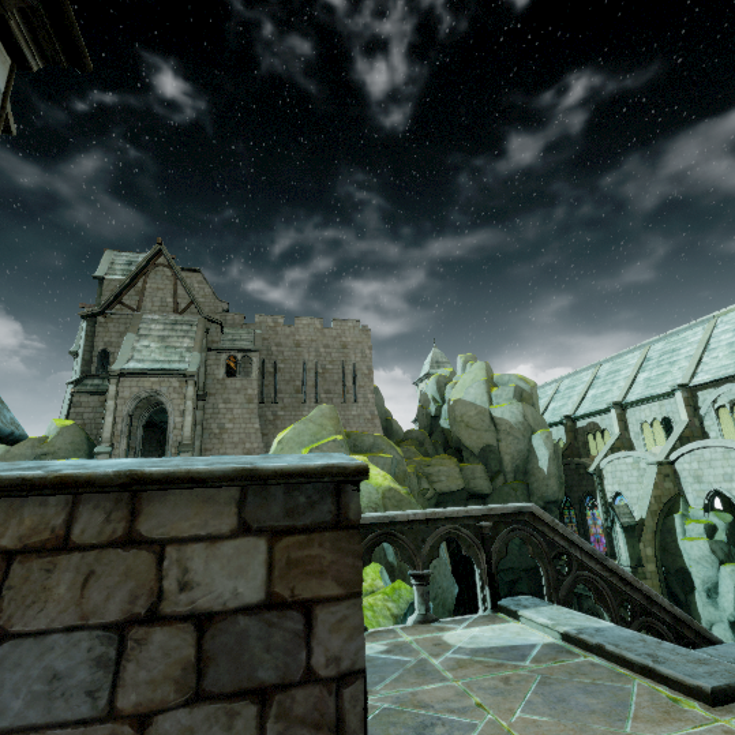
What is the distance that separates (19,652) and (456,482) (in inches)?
1327

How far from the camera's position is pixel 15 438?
421cm

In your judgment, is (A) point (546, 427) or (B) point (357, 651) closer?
(B) point (357, 651)

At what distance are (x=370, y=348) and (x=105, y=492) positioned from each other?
35.8 meters

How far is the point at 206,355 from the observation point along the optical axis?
103ft

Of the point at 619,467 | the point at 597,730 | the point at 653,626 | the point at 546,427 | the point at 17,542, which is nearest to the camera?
the point at 17,542

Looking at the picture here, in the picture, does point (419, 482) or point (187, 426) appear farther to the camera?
point (419, 482)

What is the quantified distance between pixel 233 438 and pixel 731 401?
32568mm

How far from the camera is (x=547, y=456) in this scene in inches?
1323

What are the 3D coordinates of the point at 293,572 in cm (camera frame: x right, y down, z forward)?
(-35, 97, 208)

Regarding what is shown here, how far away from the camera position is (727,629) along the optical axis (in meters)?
23.1

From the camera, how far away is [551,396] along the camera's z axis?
158ft

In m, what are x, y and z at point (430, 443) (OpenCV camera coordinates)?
(5.71, 6.94, 39.42)

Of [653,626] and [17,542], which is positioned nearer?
[17,542]

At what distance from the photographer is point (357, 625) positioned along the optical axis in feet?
6.88

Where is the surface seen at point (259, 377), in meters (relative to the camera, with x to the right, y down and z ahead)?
(-8.47, 0.77, 34.65)

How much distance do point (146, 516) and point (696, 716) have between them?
3542mm

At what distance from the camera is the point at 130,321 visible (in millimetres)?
30980

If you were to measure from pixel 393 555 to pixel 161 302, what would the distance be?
26415 mm

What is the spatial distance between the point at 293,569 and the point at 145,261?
34.4m

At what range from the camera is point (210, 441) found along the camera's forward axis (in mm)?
29693

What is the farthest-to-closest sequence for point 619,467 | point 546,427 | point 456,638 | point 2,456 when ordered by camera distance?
point 546,427 > point 619,467 > point 2,456 > point 456,638

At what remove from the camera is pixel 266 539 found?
2089 millimetres
